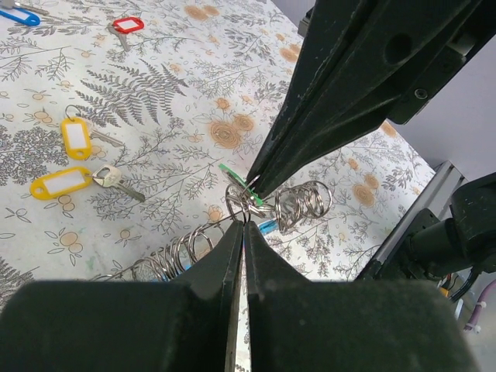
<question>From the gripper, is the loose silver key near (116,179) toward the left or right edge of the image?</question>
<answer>left</answer>
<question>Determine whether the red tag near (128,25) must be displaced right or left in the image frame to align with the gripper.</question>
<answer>right</answer>
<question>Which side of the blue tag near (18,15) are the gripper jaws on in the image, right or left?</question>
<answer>right</answer>
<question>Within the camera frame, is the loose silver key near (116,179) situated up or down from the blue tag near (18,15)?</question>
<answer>down</answer>
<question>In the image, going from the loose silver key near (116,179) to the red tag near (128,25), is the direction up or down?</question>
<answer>up</answer>
